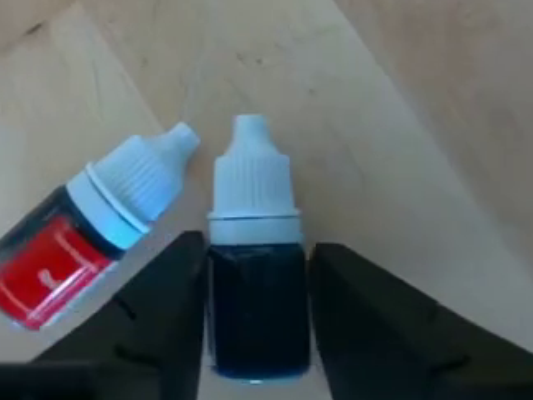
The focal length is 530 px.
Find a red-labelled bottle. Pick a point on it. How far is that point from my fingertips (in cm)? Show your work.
Where the fingertips would meet: at (264, 260), depth ≈ 11.0 cm
Red-labelled bottle: at (66, 244), depth ≈ 9.4 cm
Ahead = object depth - fingertip depth = 9.4 - 11.0 = -1.6 cm
Right of the fingertips ≈ -3.6 cm
Down from the fingertips ≈ -0.5 cm
Straight-line distance = sqrt(ahead^2 + right^2 + down^2) = sqrt((-1.6)^2 + (-3.6)^2 + (-0.5)^2) = 4.0 cm
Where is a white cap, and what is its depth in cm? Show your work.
Position in the image: (252, 218)
Edges: (214, 180), (290, 180)
Size in the image = 290 - 214 = 76 px
Physical size ≈ 1.4 cm
Distance from the camera = focal length * physical size / size in the image = 530 * 1.4 / 76 = 9.8 cm
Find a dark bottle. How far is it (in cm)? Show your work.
Position in the image: (255, 254)
Edges: (245, 115), (262, 381)
Size in the image = sqrt((262 - 245)^2 + (381 - 115)^2) = 267 px
Physical size ≈ 5.0 cm
Distance from the camera = focal length * physical size / size in the image = 530 * 5.0 / 267 = 9.9 cm
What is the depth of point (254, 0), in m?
0.115
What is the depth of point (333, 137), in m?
0.111
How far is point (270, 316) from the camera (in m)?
0.092
